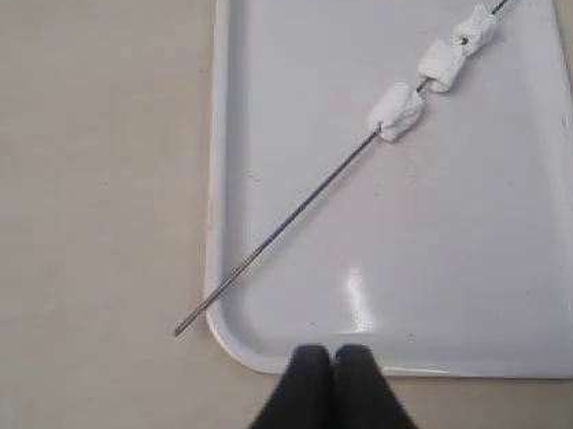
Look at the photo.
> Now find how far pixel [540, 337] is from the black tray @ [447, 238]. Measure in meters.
not in the image
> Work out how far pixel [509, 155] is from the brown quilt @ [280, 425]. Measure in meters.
no brown quilt visible
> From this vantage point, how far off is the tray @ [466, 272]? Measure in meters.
around 0.32 m
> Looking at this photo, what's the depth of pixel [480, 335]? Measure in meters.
around 0.31 m
